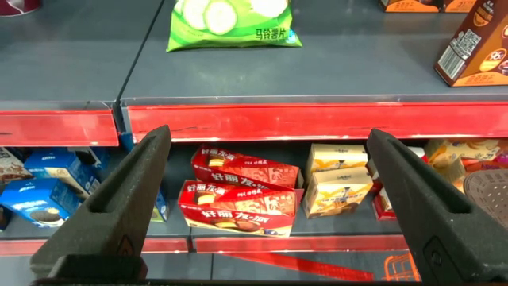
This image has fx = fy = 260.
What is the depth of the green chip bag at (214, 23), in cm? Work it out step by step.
Real size ≈ 14.7 cm
Edge pixels: (170, 25), (290, 21)
Size in pixels = sqrt((290 - 170)^2 + (25 - 21)^2) = 120 px
Depth = focal length * real size / size in pixels = 260 * 14.7 / 120 = 31.9 cm
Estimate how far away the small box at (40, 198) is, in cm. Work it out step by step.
Real size ≈ 10.4 cm
Edge pixels: (28, 219), (53, 178)
Size in pixels = sqrt((53 - 28)^2 + (219 - 178)^2) = 48 px
Depth = focal length * real size / size in pixels = 260 * 10.4 / 48 = 56.3 cm
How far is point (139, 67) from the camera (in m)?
0.31
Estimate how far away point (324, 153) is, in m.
0.57
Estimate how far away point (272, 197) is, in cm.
51.3
